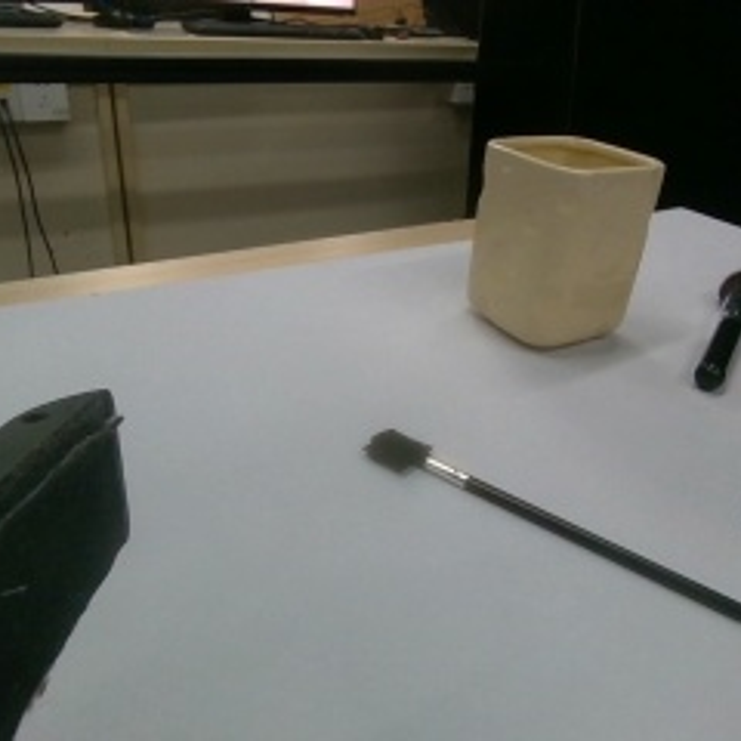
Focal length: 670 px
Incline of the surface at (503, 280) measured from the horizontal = 88 deg
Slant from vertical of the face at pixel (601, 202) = 2 deg
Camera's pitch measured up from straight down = 60 deg
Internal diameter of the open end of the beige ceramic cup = 8.1 cm
